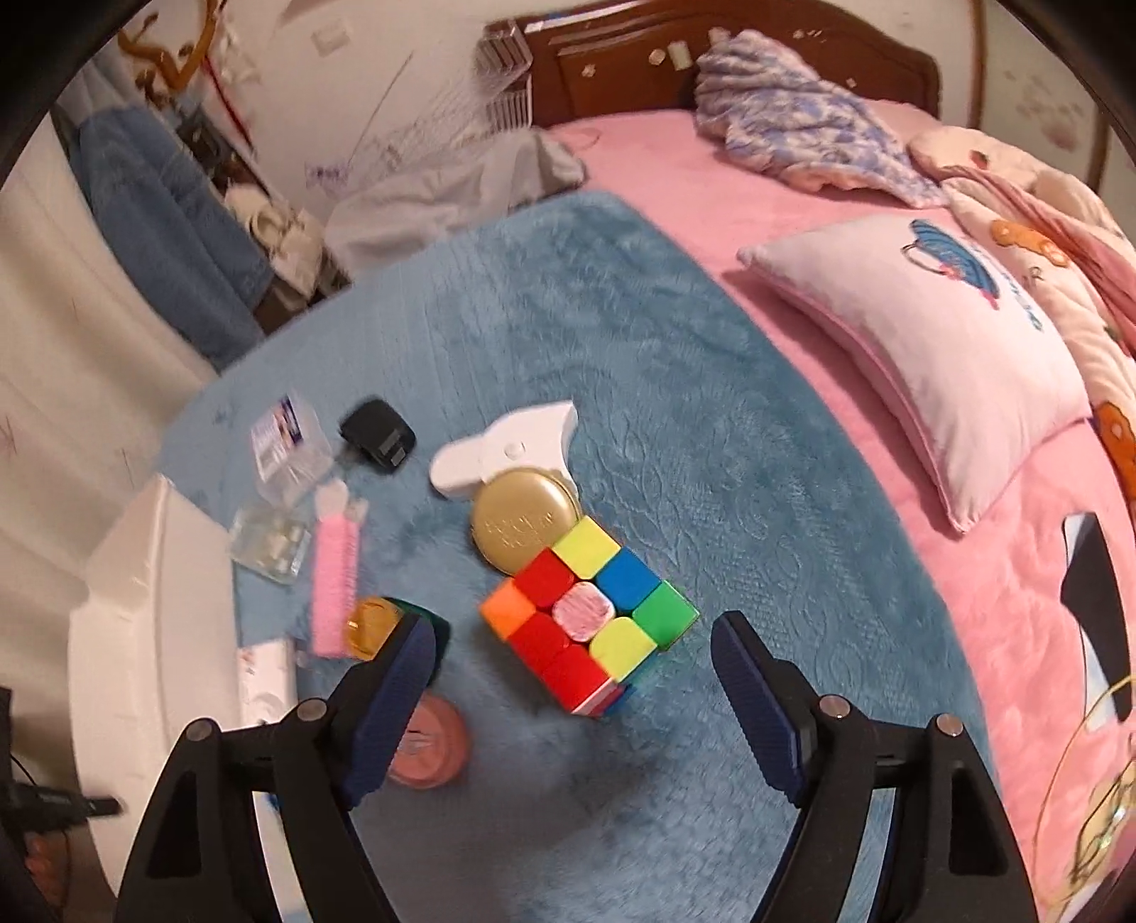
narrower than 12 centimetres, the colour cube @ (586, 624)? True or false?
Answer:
True
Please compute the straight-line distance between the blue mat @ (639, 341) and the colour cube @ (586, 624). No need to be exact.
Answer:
Roughly 20 centimetres
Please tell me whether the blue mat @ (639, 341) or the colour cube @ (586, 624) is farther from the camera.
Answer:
The blue mat
